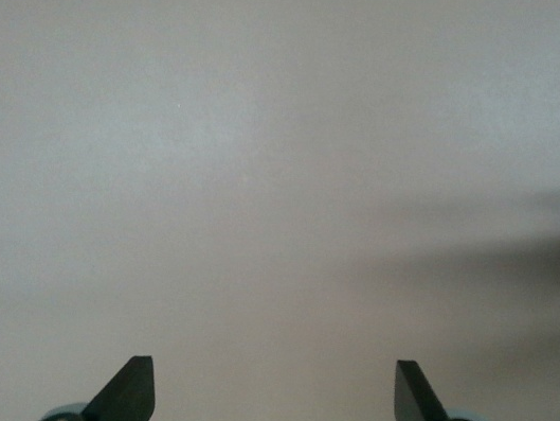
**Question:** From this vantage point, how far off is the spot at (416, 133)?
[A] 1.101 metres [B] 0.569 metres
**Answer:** [B] 0.569 metres

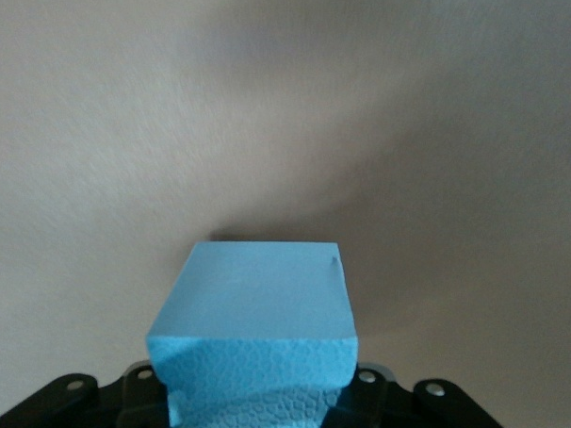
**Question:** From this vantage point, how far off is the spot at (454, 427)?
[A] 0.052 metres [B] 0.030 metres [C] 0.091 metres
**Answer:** [C] 0.091 metres

